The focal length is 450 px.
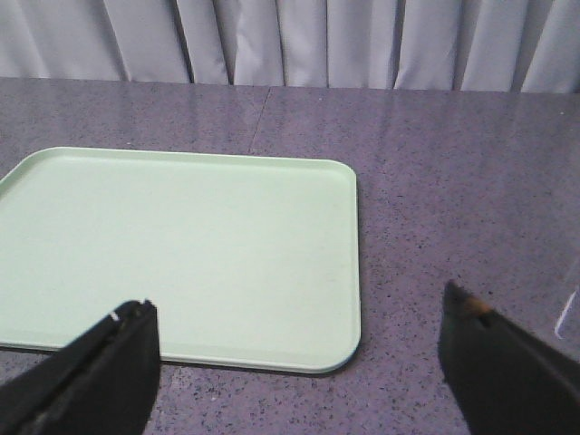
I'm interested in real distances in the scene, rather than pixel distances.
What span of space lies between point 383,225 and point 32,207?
357 mm

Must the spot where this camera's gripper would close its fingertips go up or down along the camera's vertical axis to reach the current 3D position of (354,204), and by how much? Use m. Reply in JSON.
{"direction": "up", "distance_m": 0.035}

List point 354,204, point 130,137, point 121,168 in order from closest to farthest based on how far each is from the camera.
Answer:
point 354,204, point 121,168, point 130,137

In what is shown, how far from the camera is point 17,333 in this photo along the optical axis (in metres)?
0.338

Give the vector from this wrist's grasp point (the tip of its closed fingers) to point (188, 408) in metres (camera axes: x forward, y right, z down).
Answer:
(0.177, -0.068, 0.099)

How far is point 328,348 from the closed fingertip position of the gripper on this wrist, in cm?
22.1

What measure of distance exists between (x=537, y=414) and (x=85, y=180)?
505mm

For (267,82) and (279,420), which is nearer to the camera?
(279,420)

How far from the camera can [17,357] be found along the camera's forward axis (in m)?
0.325

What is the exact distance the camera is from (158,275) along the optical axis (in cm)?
38.0

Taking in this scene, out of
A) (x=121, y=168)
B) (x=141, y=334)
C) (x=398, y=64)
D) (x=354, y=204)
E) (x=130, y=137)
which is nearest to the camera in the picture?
(x=141, y=334)

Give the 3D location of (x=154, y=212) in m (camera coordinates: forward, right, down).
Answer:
(0.445, -0.132, 0.005)

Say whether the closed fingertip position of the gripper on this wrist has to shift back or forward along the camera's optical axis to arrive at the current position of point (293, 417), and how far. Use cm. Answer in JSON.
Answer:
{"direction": "forward", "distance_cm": 17.1}

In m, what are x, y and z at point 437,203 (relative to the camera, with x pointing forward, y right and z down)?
(0.466, 0.156, -0.004)

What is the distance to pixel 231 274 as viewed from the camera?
38.2 cm

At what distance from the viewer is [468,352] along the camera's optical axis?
9.9 centimetres

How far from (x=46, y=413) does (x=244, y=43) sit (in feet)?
2.259

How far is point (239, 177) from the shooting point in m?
0.497

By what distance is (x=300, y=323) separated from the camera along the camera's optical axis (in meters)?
0.343

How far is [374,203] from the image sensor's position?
18.37 inches

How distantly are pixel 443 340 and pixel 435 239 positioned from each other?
0.325 m

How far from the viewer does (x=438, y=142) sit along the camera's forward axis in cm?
56.8

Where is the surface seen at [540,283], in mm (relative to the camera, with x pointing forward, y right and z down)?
(377, 212, 64)

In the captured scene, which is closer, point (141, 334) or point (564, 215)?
point (141, 334)

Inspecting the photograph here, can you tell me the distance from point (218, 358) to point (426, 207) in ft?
0.866

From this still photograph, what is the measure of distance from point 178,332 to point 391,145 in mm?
357
